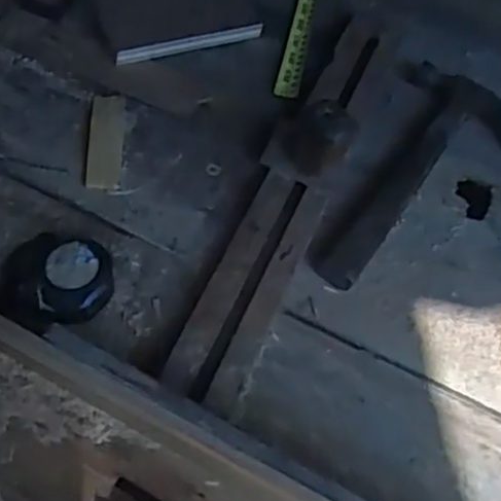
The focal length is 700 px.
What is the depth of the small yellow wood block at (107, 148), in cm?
63.8
